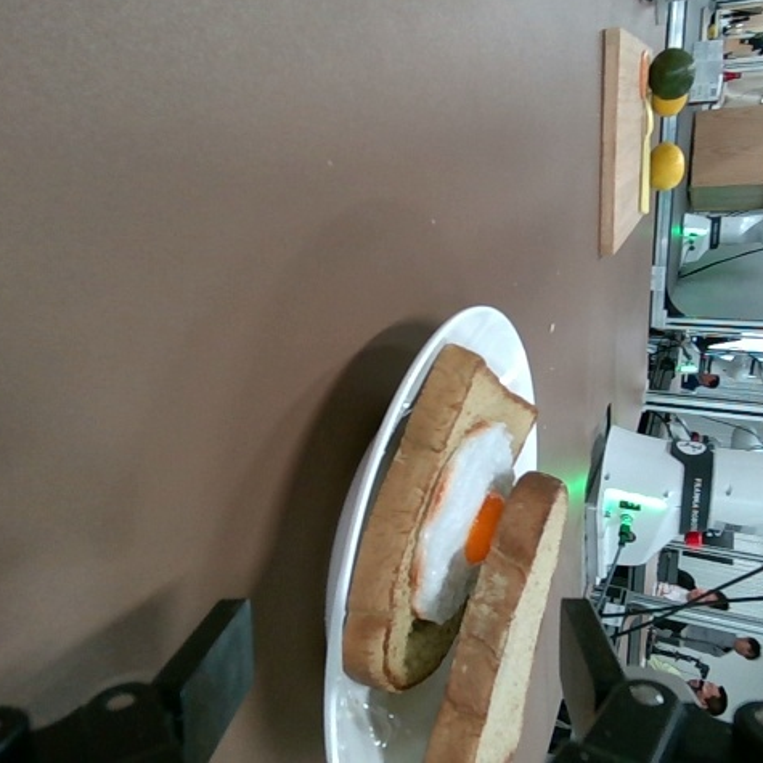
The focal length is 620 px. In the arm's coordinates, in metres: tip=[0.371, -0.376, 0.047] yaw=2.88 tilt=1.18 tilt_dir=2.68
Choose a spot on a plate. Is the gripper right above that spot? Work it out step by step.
Plate: at (347, 553)
Going straight down, the gripper lands at: (236, 575)
Error right in the picture ~ 0.005 m
Error up in the picture ~ 0.014 m
Picture right, in the arm's axes = (cos(yaw), sin(yaw)) = (cos(2.88), sin(2.88)) = (-0.966, 0.259)
Picture up, in the arm's axes = (-sin(yaw), cos(yaw)) = (-0.259, -0.966)
Move = error right * picture right + error up * picture up = 0.005 * (-0.966, 0.259) + 0.014 * (-0.259, -0.966) = (-0.008, -0.012) m
New position = tip + move = (0.371, -0.376) + (-0.008, -0.012) = (0.363, -0.388) m
Distance to move = sqrt((-0.008)**2 + (-0.012)**2) = 0.014 m
Lined up (within 0.02 m)? 0.014 < 0.02, so yes
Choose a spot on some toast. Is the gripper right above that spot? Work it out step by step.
Toast: at (408, 506)
Going straight down, the gripper lands at: (236, 575)
Error right in the picture ~ 0.061 m
Error up in the picture ~ -0.001 m
Picture right, in the arm's axes = (cos(yaw), sin(yaw)) = (cos(2.88), sin(2.88)) = (-0.966, 0.259)
Picture up, in the arm's axes = (-sin(yaw), cos(yaw)) = (-0.259, -0.966)
Move = error right * picture right + error up * picture up = 0.061 * (-0.966, 0.259) + (-0.001) * (-0.259, -0.966) = (-0.059, 0.017) m
New position = tip + move = (0.371, -0.376) + (-0.059, 0.017) = (0.312, -0.359) m
Distance to move = sqrt((-0.059)**2 + 0.017**2) = 0.061 m
Lined up (within 0.02 m)? 0.061 >= 0.02, so no
